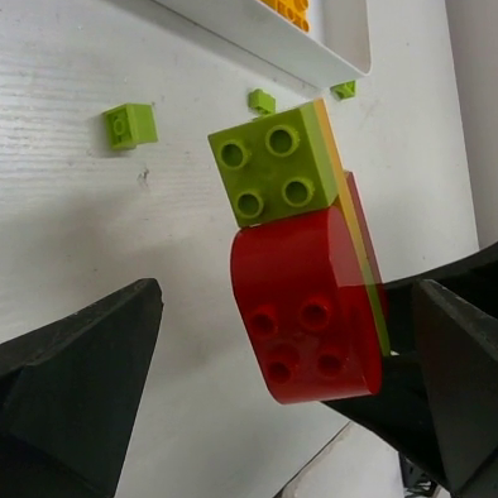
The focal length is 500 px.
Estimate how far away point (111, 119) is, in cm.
20.5
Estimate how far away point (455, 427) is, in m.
0.110
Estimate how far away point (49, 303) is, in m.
0.179
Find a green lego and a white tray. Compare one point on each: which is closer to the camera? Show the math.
Green lego: pixel (129, 121), depth ≈ 19.8 cm
White tray: pixel (329, 54), depth ≈ 29.6 cm
Compare the depths: 19.8 < 29.6
Answer: green lego
